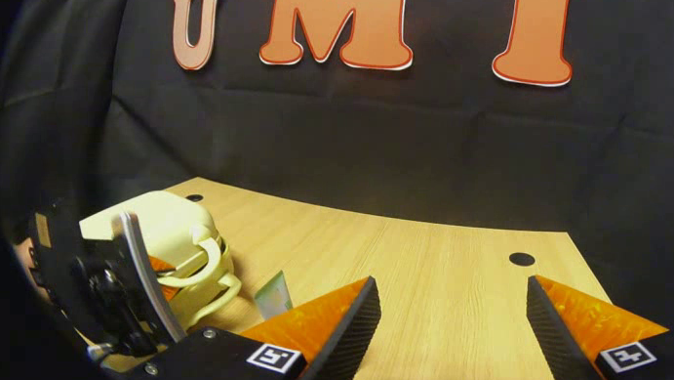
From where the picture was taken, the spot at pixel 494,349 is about 0.33 m away.
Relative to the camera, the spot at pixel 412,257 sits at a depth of 0.57 m.
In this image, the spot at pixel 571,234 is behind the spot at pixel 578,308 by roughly 0.46 m.
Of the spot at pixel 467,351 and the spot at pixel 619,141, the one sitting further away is the spot at pixel 619,141.
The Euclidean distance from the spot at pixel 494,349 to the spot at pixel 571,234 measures 0.41 m.
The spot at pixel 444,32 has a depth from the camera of 0.48 m.
